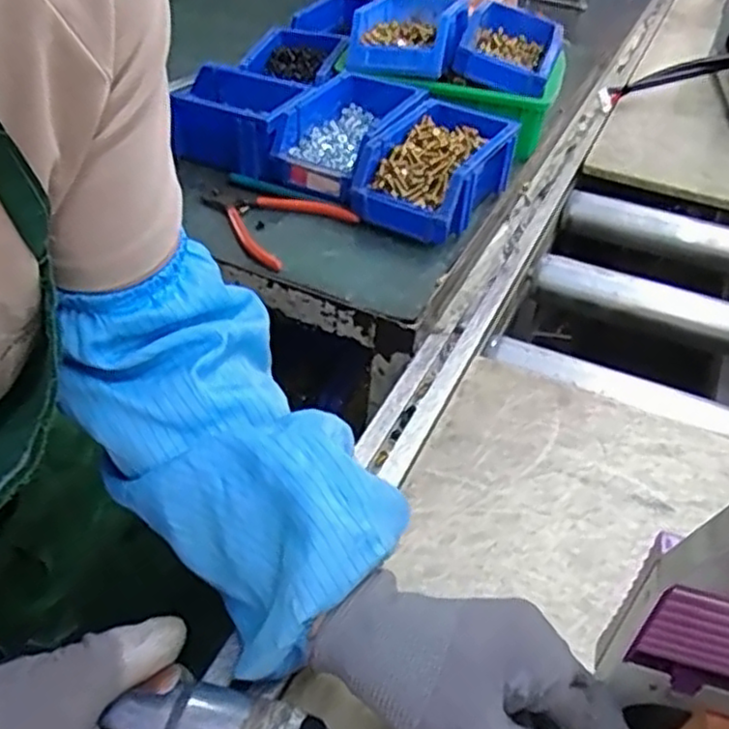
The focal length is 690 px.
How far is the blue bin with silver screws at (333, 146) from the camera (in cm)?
72.1
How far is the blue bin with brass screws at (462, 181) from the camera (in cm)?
67.8
